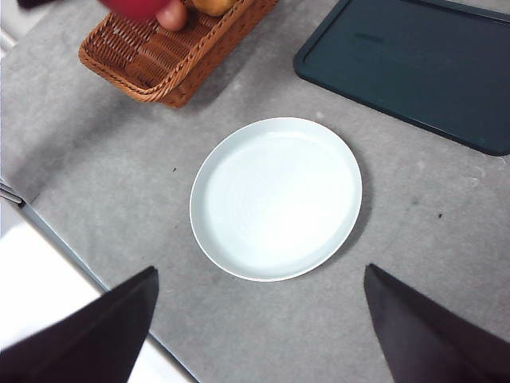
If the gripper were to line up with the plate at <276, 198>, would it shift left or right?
Right.
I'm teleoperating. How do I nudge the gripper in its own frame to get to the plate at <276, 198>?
1.6 centimeters to the right, 7.6 centimeters down and 25.3 centimeters forward.
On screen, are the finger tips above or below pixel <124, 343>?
Above.
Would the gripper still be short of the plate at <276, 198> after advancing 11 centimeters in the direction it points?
Yes.
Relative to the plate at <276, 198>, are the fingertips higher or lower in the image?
Lower.
